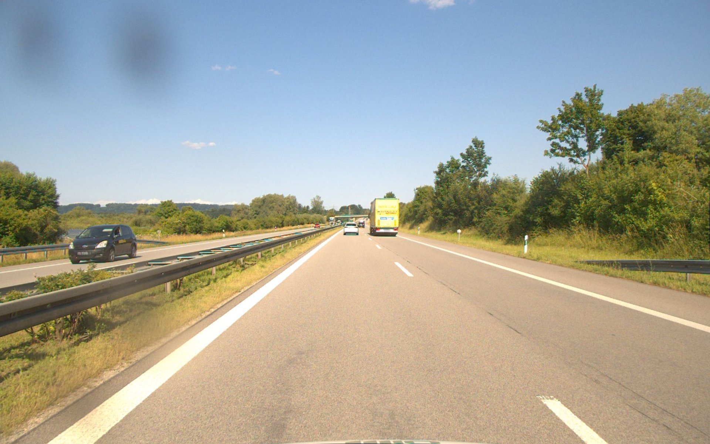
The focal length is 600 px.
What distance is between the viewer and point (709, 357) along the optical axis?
6.98 meters

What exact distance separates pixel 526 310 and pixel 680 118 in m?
54.7

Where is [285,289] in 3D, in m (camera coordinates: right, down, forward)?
(-1.71, 1.54, 13.54)

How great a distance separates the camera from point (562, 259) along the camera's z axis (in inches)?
919

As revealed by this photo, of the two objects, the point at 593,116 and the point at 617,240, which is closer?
the point at 617,240

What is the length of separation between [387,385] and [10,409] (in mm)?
3216

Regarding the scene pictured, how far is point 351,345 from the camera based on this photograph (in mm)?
7489

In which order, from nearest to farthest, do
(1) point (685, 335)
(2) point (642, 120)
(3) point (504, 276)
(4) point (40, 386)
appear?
(4) point (40, 386) → (1) point (685, 335) → (3) point (504, 276) → (2) point (642, 120)

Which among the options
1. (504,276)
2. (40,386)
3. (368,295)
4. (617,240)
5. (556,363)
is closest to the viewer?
(40,386)

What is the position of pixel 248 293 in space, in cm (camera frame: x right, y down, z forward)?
(-241, 153, 1285)

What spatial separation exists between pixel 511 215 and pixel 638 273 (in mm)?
32705

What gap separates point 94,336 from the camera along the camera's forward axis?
25.1 ft

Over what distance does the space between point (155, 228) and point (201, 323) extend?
7305 cm

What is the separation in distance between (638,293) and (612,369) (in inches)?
317

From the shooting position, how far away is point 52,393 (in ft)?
17.4

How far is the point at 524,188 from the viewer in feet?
165

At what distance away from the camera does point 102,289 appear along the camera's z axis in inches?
303

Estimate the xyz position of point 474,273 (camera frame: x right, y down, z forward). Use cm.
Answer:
(349, 160, 1836)

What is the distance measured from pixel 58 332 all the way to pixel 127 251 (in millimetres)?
22085

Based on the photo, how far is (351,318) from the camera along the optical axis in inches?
378

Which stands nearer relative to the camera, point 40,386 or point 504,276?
point 40,386

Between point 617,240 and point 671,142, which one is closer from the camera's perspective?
point 617,240

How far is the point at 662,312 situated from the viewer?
1061 cm
